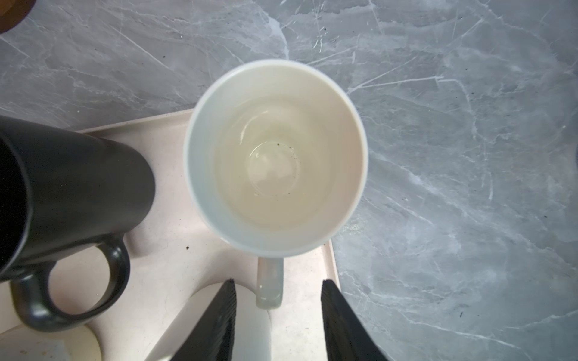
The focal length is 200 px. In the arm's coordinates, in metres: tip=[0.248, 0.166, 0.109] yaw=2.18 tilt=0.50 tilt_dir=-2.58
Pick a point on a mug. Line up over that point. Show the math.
Mug: at (275, 149)
Where the gripper would land: (284, 286)
Offset right in the image ≈ -0.006 m
Offset up in the image ≈ 0.077 m
Image right, in the arm's axes = (cos(yaw), sin(yaw)) = (cos(2.18), sin(2.18)) = (-0.572, 0.820)
Image up, in the arm's axes = (-sin(yaw), cos(yaw)) = (-0.820, -0.572)
Move = offset right * image right + offset up * image up = -0.006 * (-0.572, 0.820) + 0.077 * (-0.820, -0.572) = (-0.060, -0.049) m
New position = tip + move = (0.248, 0.166) + (-0.060, -0.049) = (0.188, 0.117) m
Distance to move = sqrt((-0.060)^2 + (-0.049)^2) = 0.077 m
Lined up before the move (within 0.02 m)? 0.077 >= 0.02, so no
